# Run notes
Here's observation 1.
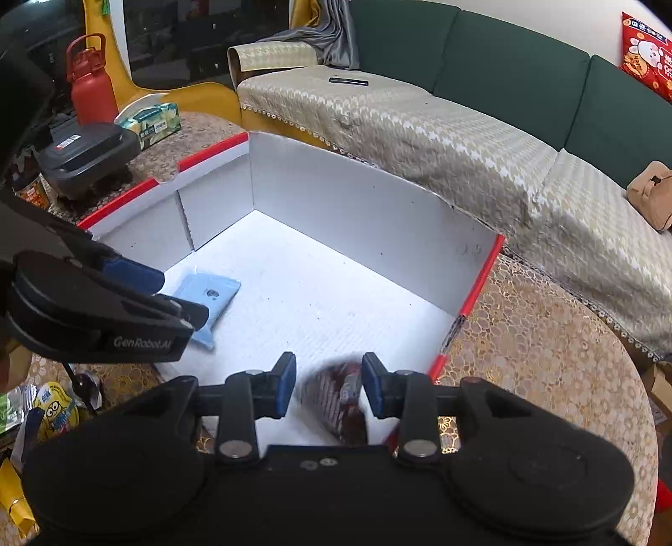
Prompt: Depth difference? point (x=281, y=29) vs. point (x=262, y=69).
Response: around 198 mm

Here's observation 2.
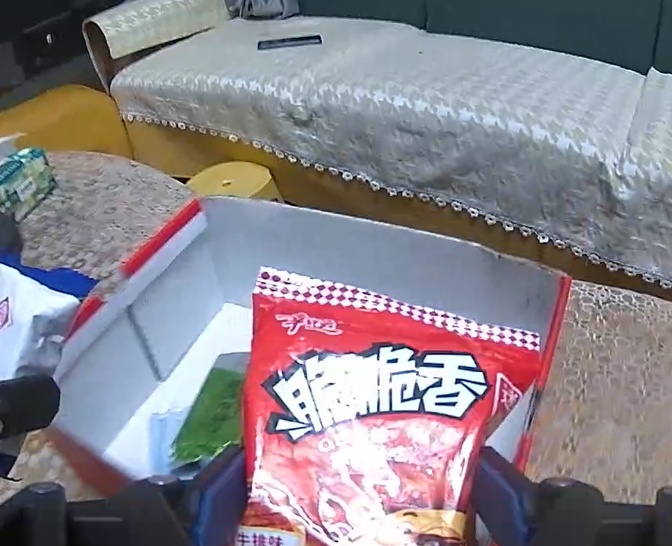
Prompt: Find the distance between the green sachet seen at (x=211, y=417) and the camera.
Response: around 336 mm

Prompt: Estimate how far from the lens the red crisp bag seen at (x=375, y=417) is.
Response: around 127 mm

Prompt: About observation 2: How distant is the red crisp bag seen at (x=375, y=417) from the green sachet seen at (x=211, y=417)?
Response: around 235 mm

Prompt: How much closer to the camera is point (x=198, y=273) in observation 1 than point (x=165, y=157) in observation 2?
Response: 1082 mm

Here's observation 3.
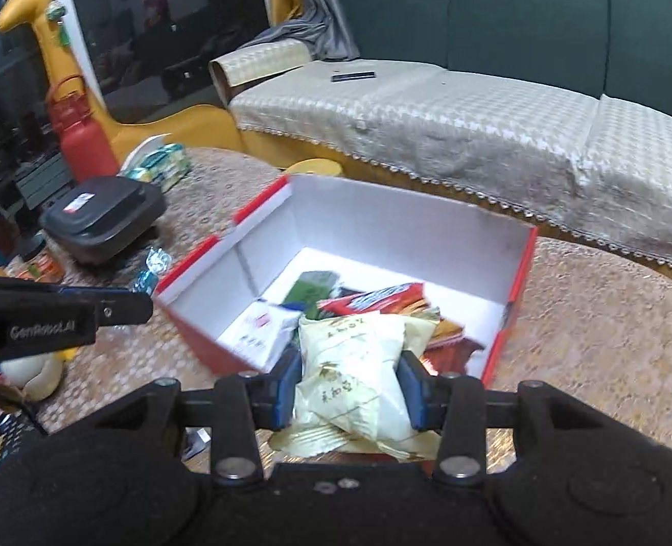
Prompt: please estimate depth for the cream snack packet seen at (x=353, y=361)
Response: around 125 mm

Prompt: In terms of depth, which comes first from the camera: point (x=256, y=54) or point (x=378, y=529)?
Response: point (x=378, y=529)

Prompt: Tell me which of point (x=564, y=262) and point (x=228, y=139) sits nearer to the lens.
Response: point (x=564, y=262)

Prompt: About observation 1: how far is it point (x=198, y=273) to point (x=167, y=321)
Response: around 196 mm

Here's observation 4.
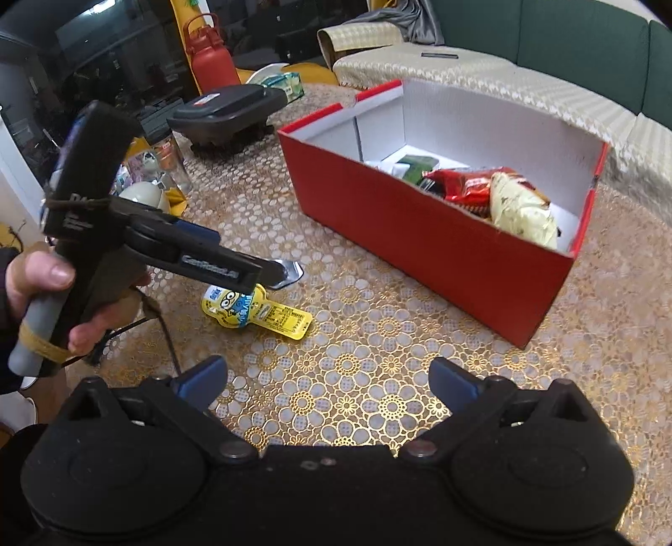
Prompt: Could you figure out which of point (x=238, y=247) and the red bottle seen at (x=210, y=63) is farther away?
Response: the red bottle seen at (x=210, y=63)

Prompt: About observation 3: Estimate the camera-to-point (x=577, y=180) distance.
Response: around 716 mm

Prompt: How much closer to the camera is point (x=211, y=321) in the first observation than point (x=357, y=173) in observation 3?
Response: 931 mm

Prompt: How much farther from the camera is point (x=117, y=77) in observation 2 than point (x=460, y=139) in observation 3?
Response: 476 mm

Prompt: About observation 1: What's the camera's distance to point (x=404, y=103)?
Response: around 954 mm

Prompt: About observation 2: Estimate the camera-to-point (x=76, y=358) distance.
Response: around 316 mm

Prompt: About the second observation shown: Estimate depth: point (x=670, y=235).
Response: around 769 mm

